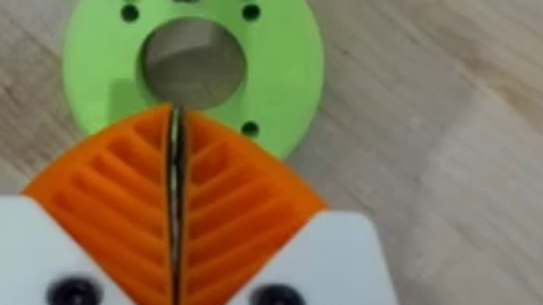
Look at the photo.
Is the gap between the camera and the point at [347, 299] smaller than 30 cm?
yes

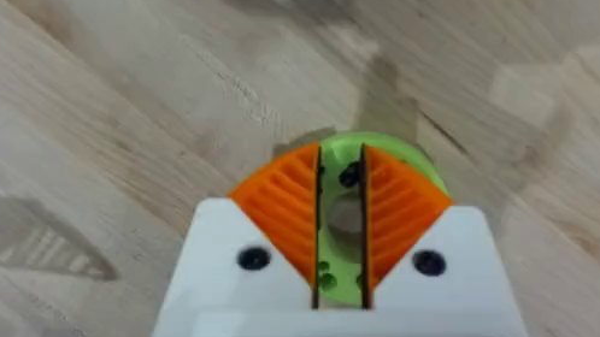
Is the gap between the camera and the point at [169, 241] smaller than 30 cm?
yes

